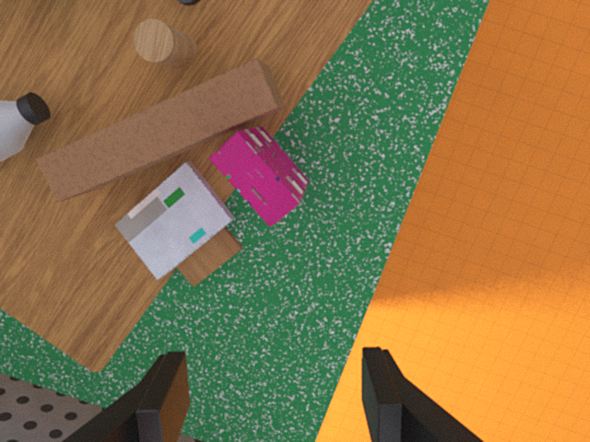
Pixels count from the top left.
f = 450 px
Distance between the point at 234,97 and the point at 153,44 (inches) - 3.3in
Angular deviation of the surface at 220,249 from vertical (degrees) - 90°
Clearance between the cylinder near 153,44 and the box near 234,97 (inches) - 1.2in
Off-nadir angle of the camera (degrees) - 15°
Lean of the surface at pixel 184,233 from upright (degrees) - 82°
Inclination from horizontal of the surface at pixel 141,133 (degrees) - 0°
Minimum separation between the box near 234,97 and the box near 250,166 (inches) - 0.3in
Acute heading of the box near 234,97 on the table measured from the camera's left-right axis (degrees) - 23°
